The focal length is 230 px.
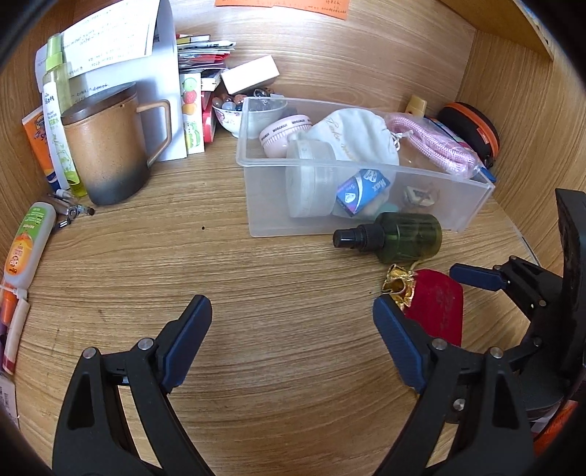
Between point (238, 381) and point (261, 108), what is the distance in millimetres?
274

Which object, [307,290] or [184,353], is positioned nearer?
[184,353]

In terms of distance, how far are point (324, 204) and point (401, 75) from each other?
38.3 centimetres

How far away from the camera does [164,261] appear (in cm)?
15.4

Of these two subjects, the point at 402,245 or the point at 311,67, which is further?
the point at 311,67

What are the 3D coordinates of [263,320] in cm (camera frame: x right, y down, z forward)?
(-1.9, 5.4, 13.7)

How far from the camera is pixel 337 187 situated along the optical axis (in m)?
0.150

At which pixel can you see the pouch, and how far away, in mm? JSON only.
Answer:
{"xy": [435, 307], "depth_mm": 136}

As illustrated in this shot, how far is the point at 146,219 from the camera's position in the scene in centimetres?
18.0

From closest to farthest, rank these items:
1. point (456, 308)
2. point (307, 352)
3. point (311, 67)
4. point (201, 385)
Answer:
point (201, 385) < point (307, 352) < point (456, 308) < point (311, 67)

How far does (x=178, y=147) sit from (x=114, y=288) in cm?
18.9

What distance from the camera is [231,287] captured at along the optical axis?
0.150m

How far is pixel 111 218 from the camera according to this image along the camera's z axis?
0.174 metres

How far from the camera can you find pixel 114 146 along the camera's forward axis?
0.146 meters

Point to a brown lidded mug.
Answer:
[106, 146]

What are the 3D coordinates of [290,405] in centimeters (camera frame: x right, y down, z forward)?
(-0.1, 9.6, 10.3)

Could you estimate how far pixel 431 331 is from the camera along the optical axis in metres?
0.131

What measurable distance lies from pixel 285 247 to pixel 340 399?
0.120m

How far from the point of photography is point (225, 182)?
227mm
